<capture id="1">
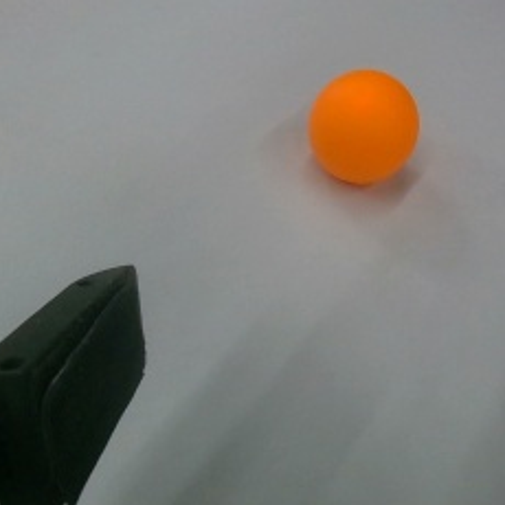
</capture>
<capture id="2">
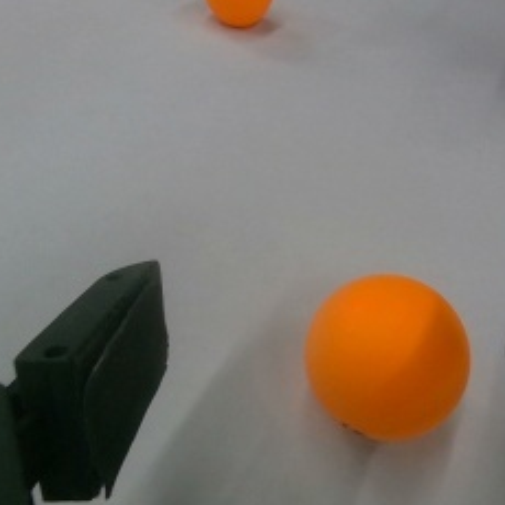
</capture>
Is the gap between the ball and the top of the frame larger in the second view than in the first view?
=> yes
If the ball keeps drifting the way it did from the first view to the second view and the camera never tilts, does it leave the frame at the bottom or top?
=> bottom
